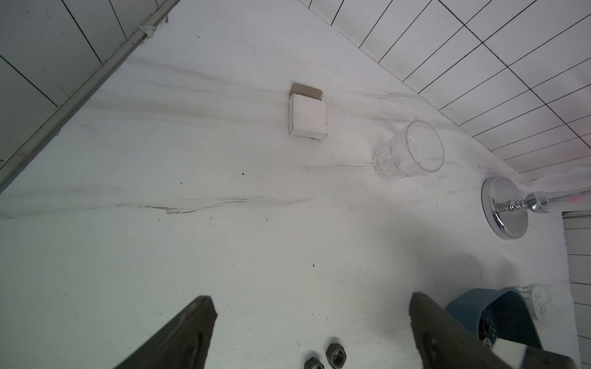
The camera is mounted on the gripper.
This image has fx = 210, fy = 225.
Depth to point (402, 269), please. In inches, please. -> Around 14.5 in
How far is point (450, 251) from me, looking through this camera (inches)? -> Around 16.7 in
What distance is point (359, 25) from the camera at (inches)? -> Around 17.2 in
